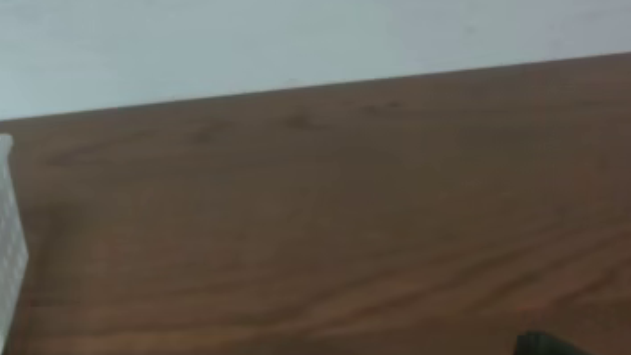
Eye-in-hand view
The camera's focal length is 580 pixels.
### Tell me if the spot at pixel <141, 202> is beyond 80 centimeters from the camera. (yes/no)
no

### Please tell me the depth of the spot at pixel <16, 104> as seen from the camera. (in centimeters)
57.1 centimeters

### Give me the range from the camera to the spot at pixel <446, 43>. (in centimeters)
64.2 centimeters

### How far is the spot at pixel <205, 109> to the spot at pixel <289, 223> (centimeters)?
22.2 centimeters

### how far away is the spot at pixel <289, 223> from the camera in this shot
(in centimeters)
42.1 centimeters

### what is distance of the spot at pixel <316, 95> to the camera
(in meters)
0.617 meters

